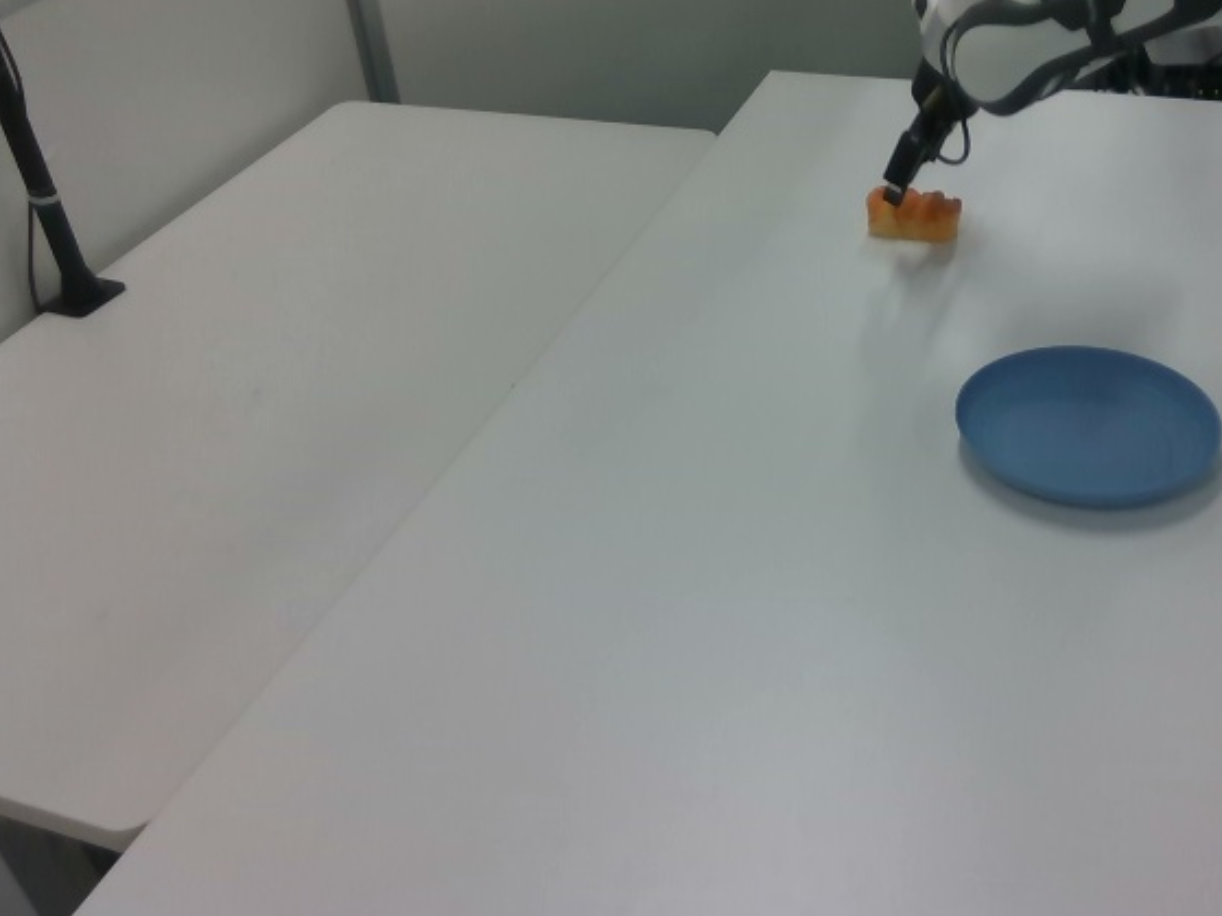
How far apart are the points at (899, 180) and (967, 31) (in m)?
0.24
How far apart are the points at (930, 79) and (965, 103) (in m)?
0.04
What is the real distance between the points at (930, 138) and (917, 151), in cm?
3.0
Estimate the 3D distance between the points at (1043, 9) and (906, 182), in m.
0.30
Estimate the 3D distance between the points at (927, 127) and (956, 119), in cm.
3.1
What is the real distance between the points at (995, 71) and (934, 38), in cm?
16.9
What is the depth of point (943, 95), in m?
1.34
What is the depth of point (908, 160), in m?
1.37
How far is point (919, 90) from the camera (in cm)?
136.0
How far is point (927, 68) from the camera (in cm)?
133.8
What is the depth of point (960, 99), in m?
1.34
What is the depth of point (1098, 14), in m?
1.08
